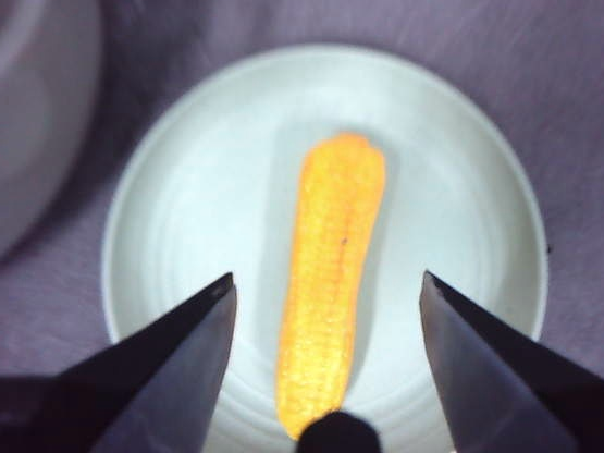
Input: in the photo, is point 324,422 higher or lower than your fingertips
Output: lower
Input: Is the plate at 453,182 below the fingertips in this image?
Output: no
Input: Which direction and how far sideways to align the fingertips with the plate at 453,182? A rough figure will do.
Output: right: 6 cm
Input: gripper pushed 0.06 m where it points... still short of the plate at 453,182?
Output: yes
